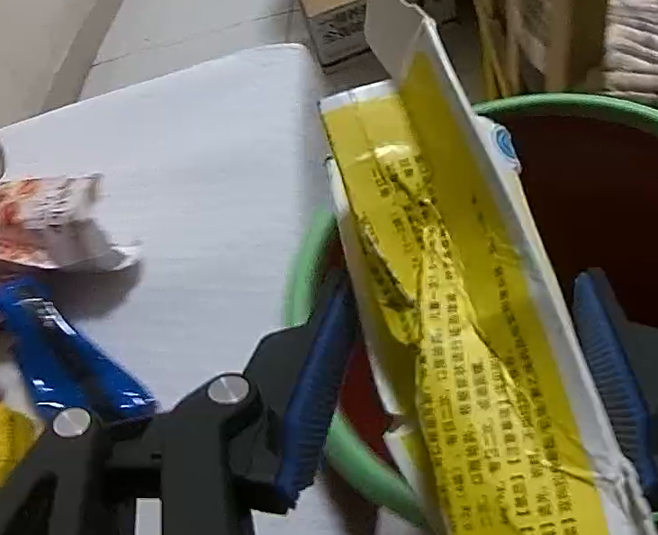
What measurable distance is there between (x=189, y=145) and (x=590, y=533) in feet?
1.237

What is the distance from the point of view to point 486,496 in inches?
3.00

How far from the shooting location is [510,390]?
0.082m

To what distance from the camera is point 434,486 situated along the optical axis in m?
0.085

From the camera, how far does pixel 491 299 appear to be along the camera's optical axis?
8.8 centimetres

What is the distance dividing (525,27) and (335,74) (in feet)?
2.152

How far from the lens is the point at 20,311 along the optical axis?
11.91 inches

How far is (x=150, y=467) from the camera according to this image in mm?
80

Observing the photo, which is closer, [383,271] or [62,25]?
[383,271]

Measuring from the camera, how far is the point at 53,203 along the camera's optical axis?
32.8 centimetres

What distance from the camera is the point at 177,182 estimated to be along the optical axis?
0.380 m

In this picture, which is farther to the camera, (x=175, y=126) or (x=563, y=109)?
(x=175, y=126)

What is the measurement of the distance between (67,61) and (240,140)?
116.1 centimetres

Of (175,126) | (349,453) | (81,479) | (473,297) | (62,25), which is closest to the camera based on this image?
(81,479)

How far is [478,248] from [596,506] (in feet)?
0.155

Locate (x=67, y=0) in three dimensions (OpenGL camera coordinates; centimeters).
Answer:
(-74.8, 64.6, -125.7)

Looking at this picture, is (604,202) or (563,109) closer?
(563,109)

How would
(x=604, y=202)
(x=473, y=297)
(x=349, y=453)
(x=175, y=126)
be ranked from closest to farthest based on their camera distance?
(x=473, y=297) → (x=349, y=453) → (x=604, y=202) → (x=175, y=126)

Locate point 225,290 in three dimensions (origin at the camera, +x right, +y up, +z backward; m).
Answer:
(-0.061, -0.015, -0.326)

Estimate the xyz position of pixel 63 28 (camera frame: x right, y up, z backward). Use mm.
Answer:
(-736, 562, -1250)

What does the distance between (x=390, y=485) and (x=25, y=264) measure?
0.268 m

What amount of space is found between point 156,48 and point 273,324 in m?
1.232

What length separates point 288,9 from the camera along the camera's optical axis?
48.41 inches
